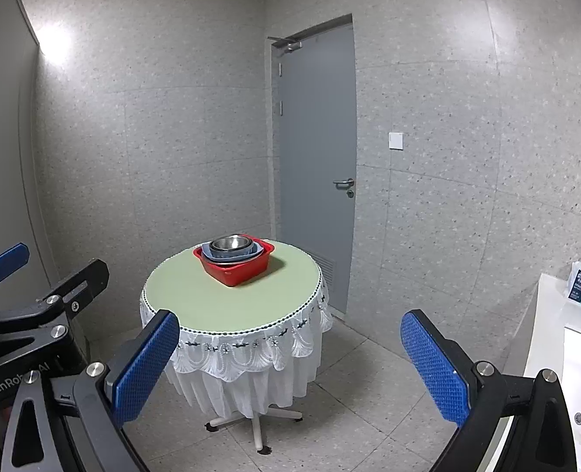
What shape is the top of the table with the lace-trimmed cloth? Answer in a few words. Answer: Round
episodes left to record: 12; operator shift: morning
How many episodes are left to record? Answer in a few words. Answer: 12 episodes
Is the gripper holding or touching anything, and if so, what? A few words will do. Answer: Nothing
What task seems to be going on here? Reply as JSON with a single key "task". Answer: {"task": "handling or moving the nested basins and bowl on the table"}
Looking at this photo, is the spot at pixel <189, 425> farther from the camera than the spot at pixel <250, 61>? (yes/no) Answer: no
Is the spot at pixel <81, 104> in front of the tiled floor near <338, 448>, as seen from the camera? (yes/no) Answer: no
